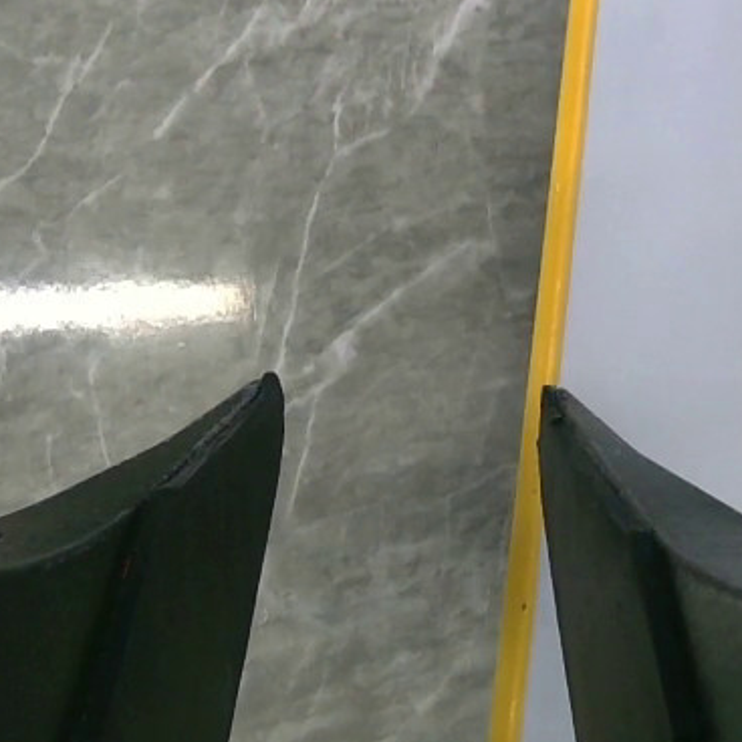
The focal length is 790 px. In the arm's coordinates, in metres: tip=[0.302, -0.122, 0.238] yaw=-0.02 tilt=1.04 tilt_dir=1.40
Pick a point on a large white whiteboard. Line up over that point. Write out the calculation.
Large white whiteboard: pixel (710, 238)
Going straight down, the gripper lands at: (310, 410)
Gap right in the picture ≈ 0.123 m
Gap up in the picture ≈ 0.059 m
Picture right, in the arm's axes = (cos(yaw), sin(yaw)) = (cos(-0.02), sin(-0.02)) = (1.000, -0.020)
Picture up, in the arm's axes = (-sin(yaw), cos(yaw)) = (0.020, 1.000)
Move = gap right × picture right + gap up × picture up = 0.123 × (1.000, -0.020) + 0.059 × (0.020, 1.000) = (0.124, 0.057) m
New position = tip + move = (0.302, -0.122) + (0.124, 0.057) = (0.426, -0.065) m
Distance to move = √(0.124² + 0.057²) = 0.136 m
Lined up already (within 0.02 m)? 0.136 ≥ 0.02, so no
